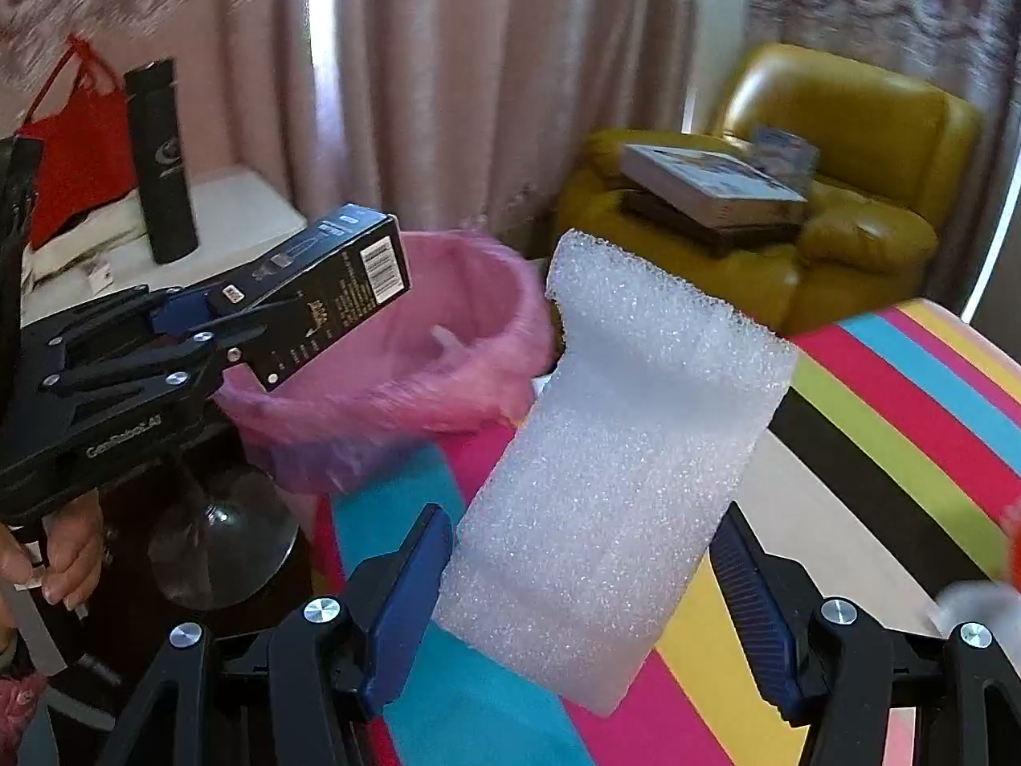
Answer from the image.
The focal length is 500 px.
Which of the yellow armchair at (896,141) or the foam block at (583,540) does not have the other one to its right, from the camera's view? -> the yellow armchair
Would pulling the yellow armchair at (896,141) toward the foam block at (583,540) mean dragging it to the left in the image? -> yes
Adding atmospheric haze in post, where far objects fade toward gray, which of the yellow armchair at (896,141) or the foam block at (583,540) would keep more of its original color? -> the foam block
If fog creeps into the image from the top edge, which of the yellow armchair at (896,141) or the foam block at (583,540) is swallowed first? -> the yellow armchair
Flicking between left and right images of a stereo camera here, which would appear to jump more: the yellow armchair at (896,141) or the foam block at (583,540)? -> the foam block
